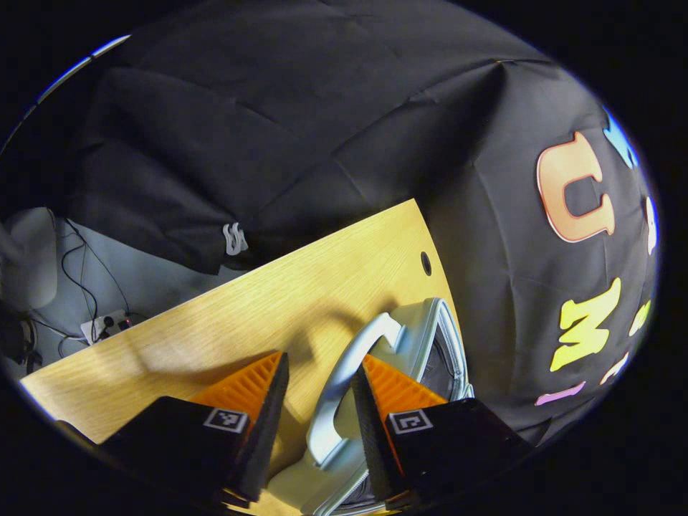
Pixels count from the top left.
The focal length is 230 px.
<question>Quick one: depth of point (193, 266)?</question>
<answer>808 mm</answer>
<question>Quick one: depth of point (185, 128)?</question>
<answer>370 mm</answer>
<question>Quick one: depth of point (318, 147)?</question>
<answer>509 mm</answer>
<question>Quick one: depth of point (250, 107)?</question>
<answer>373 mm</answer>
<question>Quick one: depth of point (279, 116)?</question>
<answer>413 mm</answer>
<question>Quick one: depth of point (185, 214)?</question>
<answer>629 mm</answer>
